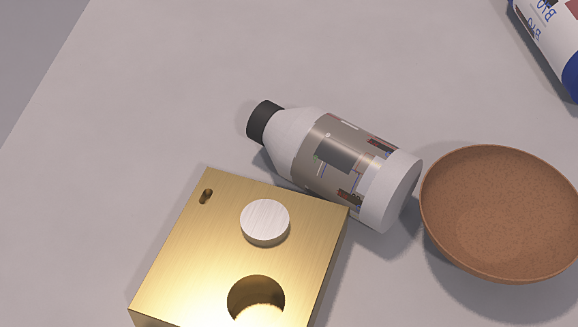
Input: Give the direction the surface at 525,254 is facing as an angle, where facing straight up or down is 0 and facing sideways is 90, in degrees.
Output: 31 degrees
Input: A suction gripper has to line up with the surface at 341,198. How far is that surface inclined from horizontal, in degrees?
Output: 81 degrees
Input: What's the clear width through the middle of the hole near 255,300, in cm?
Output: 3 centimeters
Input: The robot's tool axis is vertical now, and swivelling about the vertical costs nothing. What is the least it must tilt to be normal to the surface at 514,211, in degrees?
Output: 31 degrees
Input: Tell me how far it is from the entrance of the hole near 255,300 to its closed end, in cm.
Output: 2 centimeters
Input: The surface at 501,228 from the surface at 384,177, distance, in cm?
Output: 10 centimeters
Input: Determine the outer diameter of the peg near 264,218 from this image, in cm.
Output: 3 centimeters
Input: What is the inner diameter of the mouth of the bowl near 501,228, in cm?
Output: 10 centimeters
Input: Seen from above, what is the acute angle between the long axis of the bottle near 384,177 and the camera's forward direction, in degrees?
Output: 54 degrees
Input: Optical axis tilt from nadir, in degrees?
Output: 39 degrees
